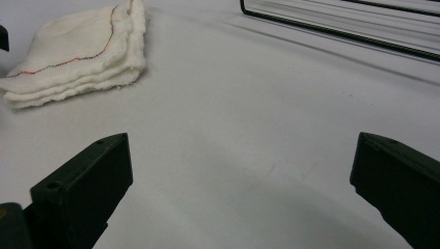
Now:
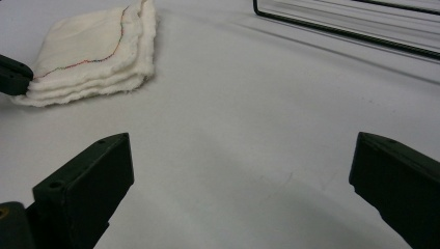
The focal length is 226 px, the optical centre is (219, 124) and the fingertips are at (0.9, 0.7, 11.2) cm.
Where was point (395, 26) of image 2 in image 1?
[385, 26]
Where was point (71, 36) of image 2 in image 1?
[61, 34]
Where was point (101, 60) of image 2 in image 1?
[92, 57]
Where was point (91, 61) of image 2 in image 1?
[82, 59]
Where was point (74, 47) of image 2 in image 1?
[65, 44]
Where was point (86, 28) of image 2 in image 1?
[76, 26]
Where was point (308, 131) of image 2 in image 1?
[295, 126]
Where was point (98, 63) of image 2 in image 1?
[89, 60]
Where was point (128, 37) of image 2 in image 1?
[118, 34]
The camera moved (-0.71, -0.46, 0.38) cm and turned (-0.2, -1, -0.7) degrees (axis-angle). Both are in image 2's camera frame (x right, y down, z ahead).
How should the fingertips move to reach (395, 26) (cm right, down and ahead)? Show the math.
Same point in image 1: (385, 26)
Lens distortion: small
Without the rotation = (385, 26) rotated by (0.2, 1, 0.7) degrees = (393, 26)
Disparity in x = 393 − 395 = -2 px, too small to triangulate
Depth by eye ≈ 19.6 cm
Right of the camera ≈ 15.5 cm
Down from the camera ≈ -8.6 cm
Offset = (right, down, depth) − fingertips = (15.5, -8.6, 19.6) − (0.9, 0.7, 11.2) = (14.6, -9.3, 8.4) cm
Between the fingers? no
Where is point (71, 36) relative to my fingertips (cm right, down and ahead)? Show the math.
Same point in image 1: (61, 34)
Lens distortion: small
Without the rotation = (61, 34) rotated by (0.2, 1, 0.7) degrees = (68, 32)
Disparity in y = 32 − 36 = -4 px, too small to triangulate
Depth by eye ≈ 25.5 cm
Right of the camera ≈ -16.9 cm
Down from the camera ≈ -10.0 cm
Offset = (right, down, depth) − fingertips = (-16.9, -10.0, 25.5) − (0.9, 0.7, 11.2) = (-17.8, -10.7, 14.3) cm
Between the fingers? no
